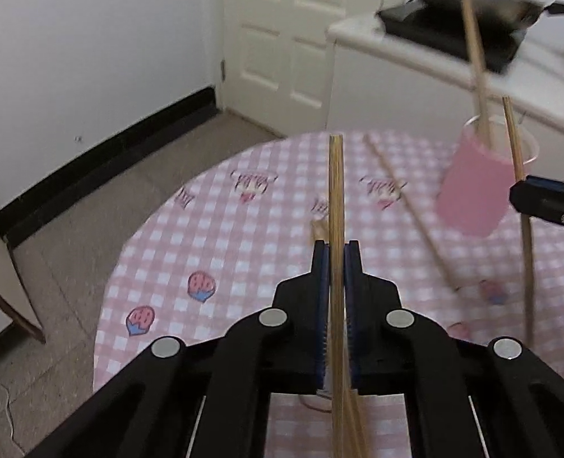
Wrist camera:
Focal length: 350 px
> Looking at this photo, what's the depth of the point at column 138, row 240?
~342 millimetres
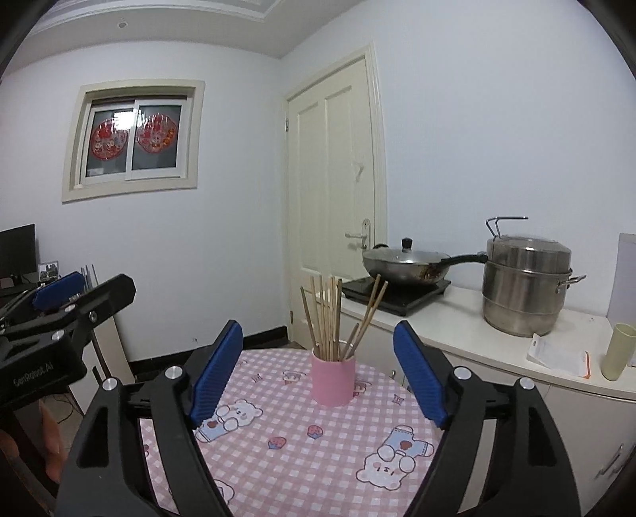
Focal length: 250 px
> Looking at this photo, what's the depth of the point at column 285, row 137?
~1771 millimetres
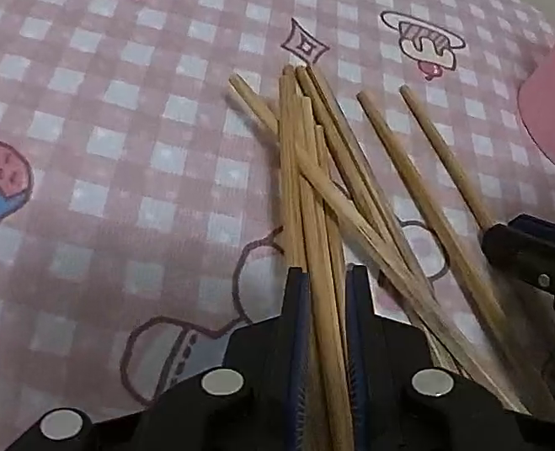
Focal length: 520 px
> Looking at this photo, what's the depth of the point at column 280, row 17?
~243 millimetres
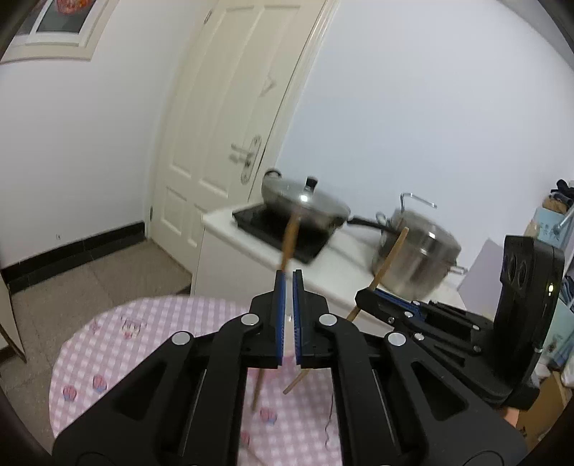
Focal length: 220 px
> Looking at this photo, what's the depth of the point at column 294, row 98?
~922 millimetres
